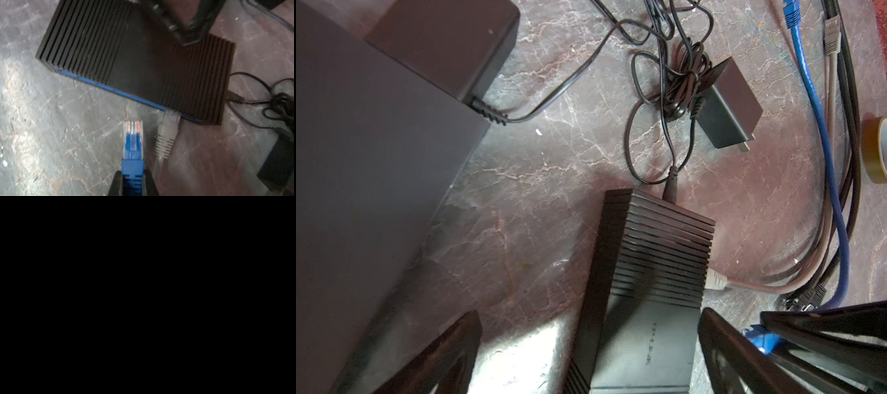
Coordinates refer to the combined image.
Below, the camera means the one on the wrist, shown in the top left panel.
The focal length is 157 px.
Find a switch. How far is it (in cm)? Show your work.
Location: (136, 53)
Opposite edges: (51, 18), (225, 91)
Size in pixels = √((225 − 51)² + (91 − 18)²) = 189 px
Real size ≈ 14.0 cm
Distance from the camera = focal length × real size / size in pixels = 157 × 14.0 / 189 = 11.6 cm
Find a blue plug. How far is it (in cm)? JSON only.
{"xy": [133, 141], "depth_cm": 9.5}
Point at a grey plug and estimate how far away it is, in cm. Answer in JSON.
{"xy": [166, 135], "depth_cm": 12.0}
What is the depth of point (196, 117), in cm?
11.7
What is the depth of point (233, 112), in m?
0.150
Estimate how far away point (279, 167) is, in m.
0.132
